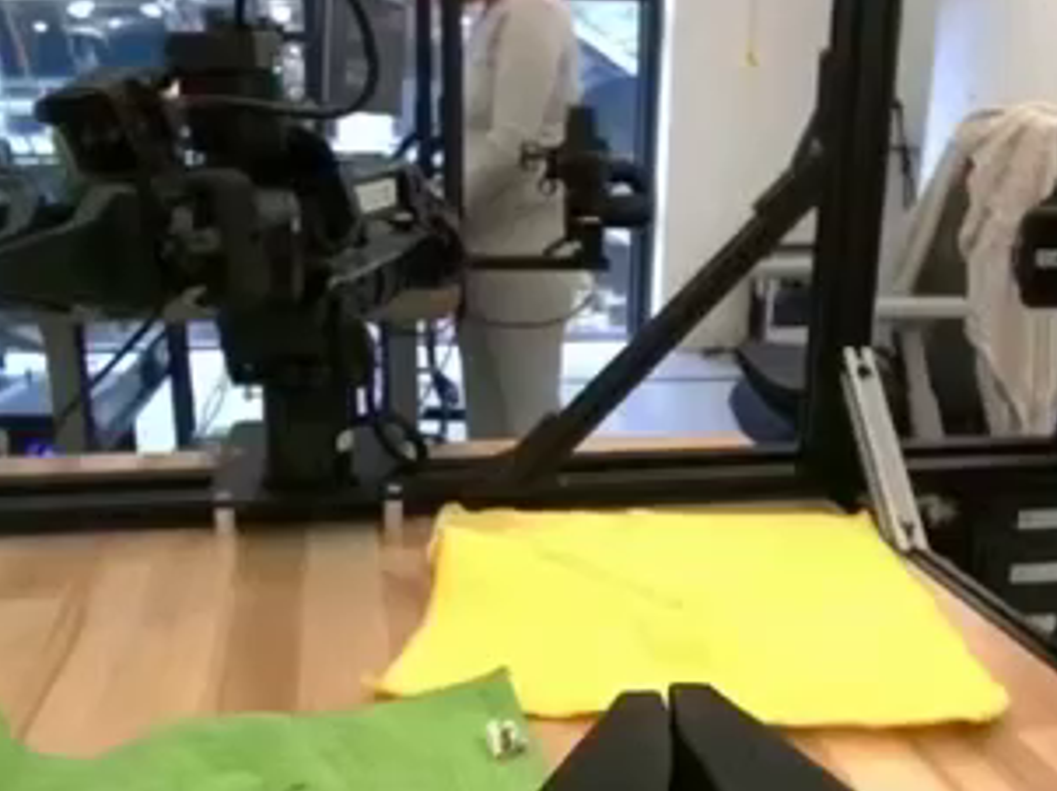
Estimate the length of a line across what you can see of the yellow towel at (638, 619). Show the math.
Real size ~ 27.5 cm
Opposite edges: (425, 619), (946, 619)
Size in pixels = 946 - 425 = 521 px
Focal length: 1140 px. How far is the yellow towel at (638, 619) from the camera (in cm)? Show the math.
Depth = focal length * real size / size in pixels = 1140 * 27.5 / 521 = 60.2 cm
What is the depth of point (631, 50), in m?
3.789
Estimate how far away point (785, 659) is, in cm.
55.2
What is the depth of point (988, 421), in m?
2.360
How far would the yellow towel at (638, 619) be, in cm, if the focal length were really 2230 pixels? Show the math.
Depth = focal length * real size / size in pixels = 2230 * 27.5 / 521 = 117.7 cm
